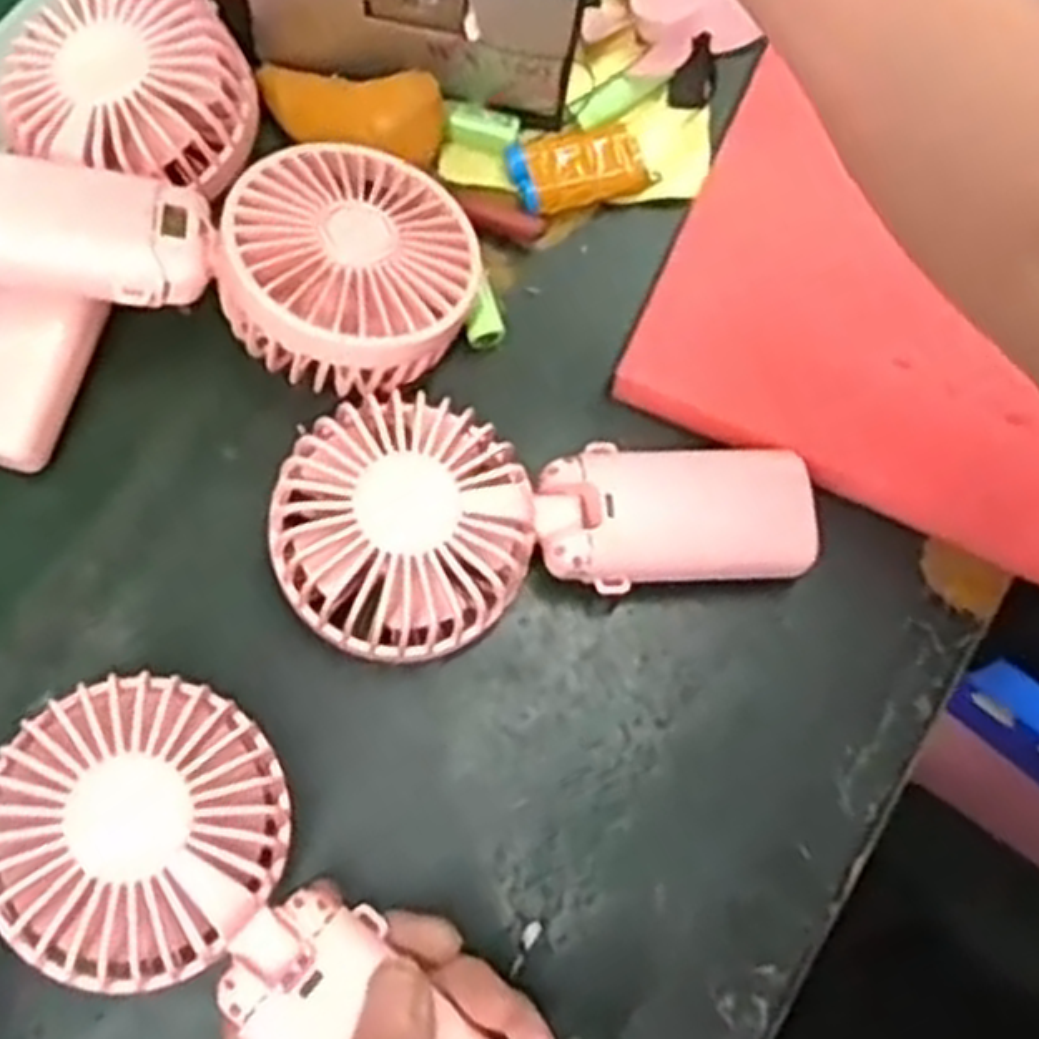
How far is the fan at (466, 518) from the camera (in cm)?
41.7
